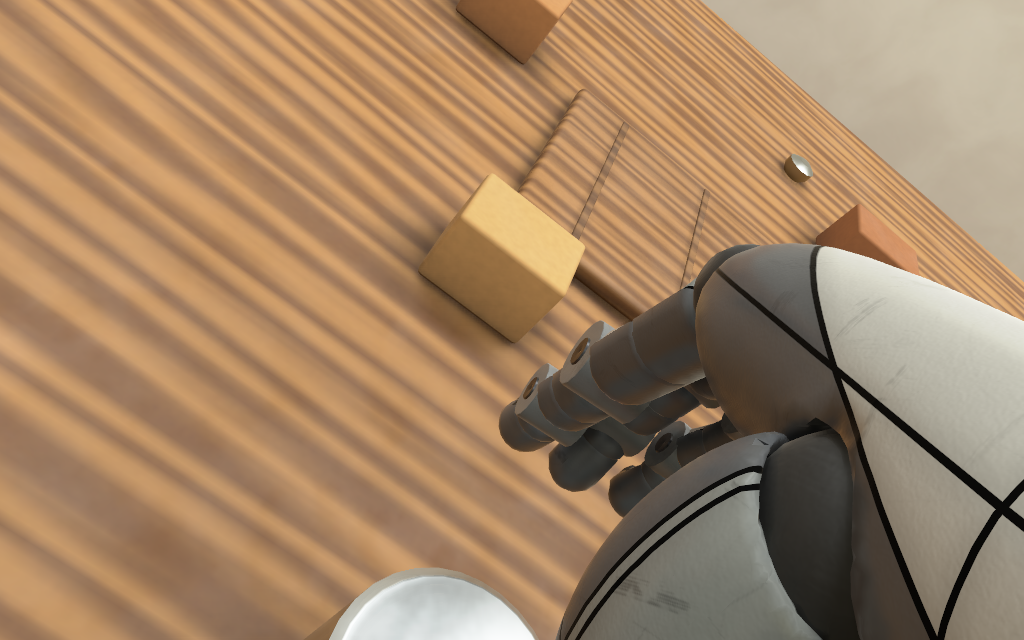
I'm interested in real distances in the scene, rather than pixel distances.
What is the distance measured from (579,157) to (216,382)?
328 mm

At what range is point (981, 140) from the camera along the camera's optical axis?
2.96 m

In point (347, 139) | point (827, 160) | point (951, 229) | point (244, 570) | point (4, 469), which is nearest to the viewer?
point (4, 469)

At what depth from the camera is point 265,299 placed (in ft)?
1.25

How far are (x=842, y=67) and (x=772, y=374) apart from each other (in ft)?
10.52

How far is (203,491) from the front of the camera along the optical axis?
1.027 ft

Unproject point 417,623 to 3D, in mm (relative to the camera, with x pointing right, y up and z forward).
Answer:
(-23, -72, 198)

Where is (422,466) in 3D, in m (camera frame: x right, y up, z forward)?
(-0.041, -0.066, 0.376)

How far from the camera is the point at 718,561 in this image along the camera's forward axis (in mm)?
83

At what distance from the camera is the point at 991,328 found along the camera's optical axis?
83 millimetres

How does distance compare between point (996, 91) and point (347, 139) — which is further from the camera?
point (996, 91)

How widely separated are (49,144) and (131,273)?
0.237ft

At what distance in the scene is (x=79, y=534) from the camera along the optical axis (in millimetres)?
281

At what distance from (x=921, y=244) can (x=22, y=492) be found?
923 mm

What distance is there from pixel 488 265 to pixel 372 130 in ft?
0.43

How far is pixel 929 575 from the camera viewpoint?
0.07 m

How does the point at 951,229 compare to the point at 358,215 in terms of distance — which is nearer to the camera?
the point at 358,215

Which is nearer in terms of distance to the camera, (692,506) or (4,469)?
(692,506)

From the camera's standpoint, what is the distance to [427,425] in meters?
0.39

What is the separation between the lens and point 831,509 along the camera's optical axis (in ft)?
0.26

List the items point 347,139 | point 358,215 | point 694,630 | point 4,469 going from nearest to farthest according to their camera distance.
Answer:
point 694,630 < point 4,469 < point 358,215 < point 347,139

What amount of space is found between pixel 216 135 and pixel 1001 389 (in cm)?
41.2

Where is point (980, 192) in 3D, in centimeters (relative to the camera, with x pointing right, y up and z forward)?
(173.4, 47.2, 307.1)
